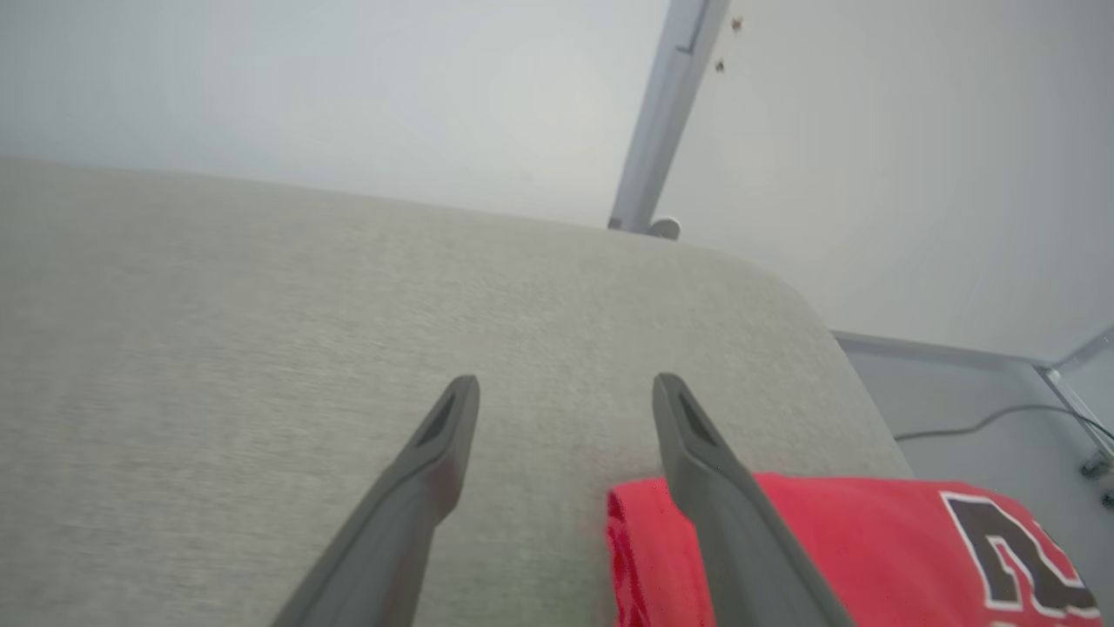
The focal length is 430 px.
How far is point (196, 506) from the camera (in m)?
0.160
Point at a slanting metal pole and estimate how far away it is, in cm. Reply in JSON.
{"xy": [655, 123], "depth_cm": 49.8}
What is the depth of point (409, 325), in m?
0.247
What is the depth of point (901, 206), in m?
0.616
